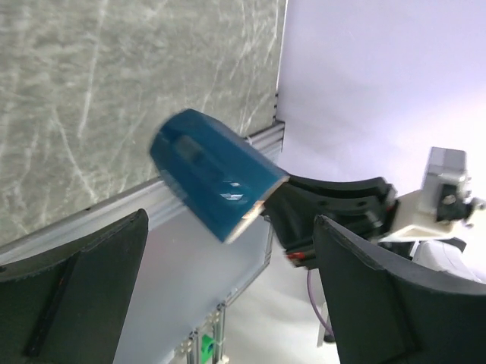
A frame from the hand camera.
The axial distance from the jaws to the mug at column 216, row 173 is 7 cm.
